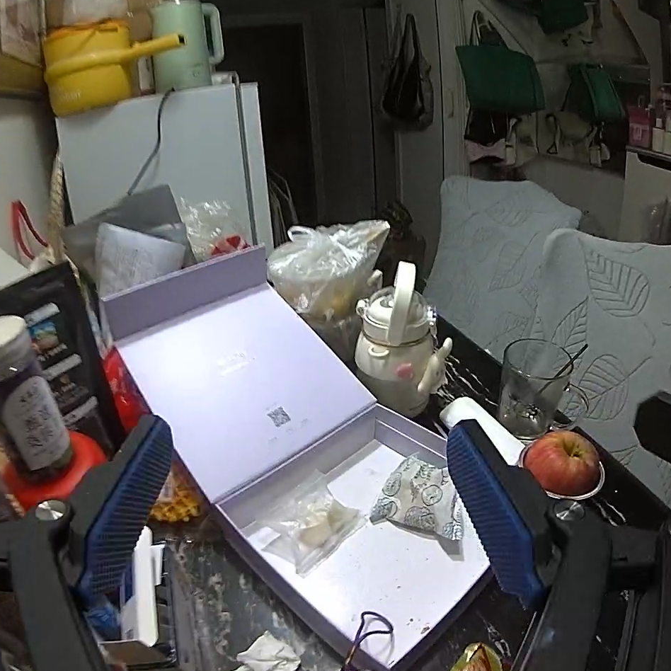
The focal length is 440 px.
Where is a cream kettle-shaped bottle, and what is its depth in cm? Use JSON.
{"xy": [396, 350], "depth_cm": 48.4}
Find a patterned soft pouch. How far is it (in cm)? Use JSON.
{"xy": [417, 495], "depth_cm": 37.9}
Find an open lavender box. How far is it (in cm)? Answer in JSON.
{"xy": [396, 587], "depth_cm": 32.4}
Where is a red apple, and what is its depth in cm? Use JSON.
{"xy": [563, 456], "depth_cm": 34.1}
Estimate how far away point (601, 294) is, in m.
0.556
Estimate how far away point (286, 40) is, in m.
3.376
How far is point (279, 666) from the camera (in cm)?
25.3
